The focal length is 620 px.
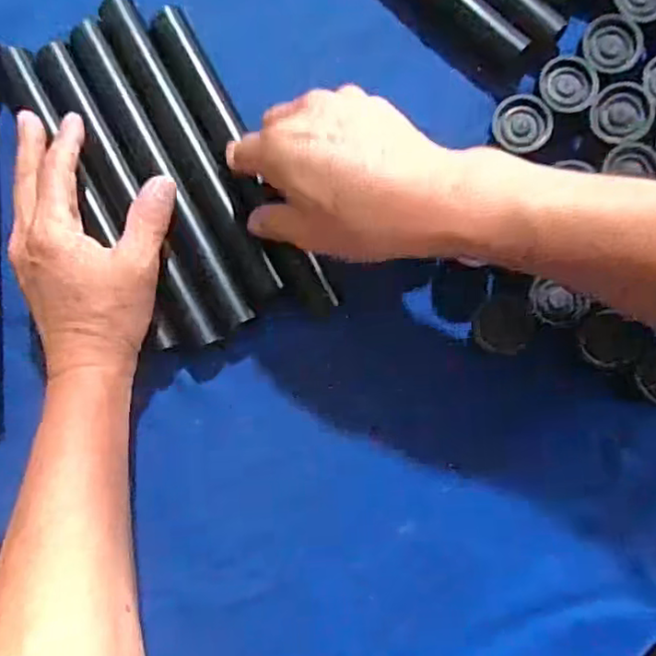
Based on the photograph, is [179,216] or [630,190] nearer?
[630,190]

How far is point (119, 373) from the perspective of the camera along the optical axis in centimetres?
35.0

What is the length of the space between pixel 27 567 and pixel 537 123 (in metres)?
0.370

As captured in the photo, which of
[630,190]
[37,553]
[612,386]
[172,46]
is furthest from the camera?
[172,46]

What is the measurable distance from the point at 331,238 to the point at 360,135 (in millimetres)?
50

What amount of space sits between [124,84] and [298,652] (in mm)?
385

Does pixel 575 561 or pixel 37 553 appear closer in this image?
pixel 37 553

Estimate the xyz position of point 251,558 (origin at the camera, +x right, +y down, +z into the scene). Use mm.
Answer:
(-51, 154, 392)

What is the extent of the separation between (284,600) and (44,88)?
1.201 feet

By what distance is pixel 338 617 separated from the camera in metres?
0.390

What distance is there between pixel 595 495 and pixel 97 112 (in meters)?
0.393

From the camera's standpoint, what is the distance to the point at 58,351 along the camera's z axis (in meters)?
0.350

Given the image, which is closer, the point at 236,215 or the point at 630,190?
the point at 630,190

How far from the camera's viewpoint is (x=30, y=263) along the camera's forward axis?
0.345 m

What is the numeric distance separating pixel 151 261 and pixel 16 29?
298 mm

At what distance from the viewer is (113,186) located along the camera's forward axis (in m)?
0.405

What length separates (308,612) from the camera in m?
0.391

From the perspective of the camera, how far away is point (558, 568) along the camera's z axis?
1.227ft

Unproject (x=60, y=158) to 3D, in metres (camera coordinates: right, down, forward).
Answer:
(-0.153, -0.093, 0.362)

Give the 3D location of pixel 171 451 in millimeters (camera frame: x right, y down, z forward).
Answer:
(-101, 83, 390)

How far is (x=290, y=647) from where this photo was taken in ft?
1.264

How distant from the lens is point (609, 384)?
36.7 centimetres

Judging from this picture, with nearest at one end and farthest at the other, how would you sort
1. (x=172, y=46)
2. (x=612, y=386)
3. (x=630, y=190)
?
(x=630, y=190) < (x=612, y=386) < (x=172, y=46)
